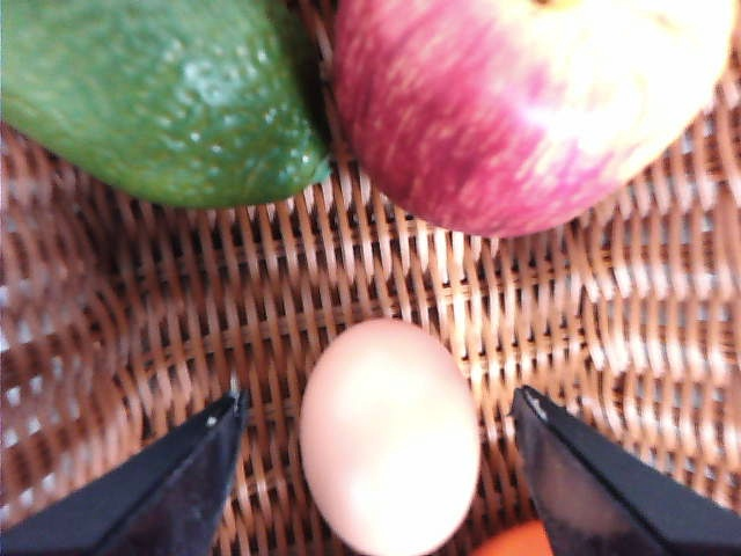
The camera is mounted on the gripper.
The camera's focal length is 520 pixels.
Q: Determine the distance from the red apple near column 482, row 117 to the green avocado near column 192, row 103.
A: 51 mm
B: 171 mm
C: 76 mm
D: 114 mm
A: A
